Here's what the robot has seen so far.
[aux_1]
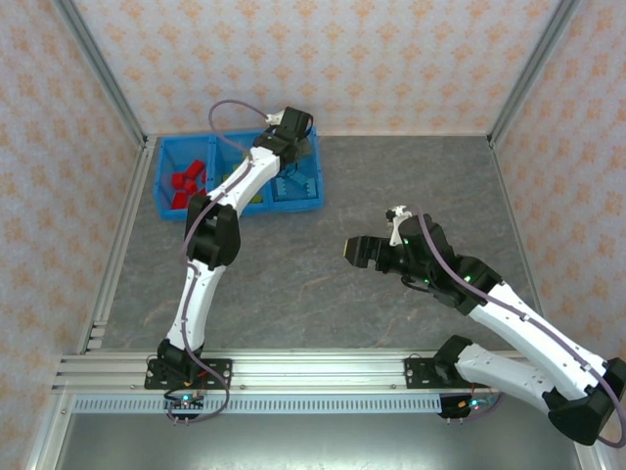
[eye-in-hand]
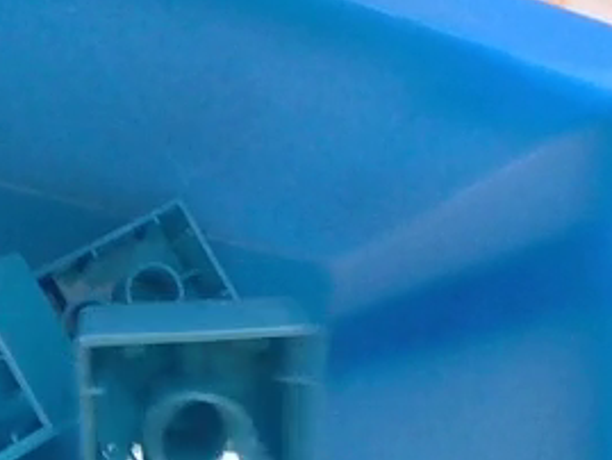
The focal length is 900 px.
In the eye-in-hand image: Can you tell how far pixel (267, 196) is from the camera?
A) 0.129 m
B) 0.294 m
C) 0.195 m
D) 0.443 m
C
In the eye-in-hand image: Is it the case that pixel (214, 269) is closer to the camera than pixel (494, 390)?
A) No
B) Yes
A
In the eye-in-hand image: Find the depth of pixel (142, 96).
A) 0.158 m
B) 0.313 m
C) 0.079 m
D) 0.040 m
A
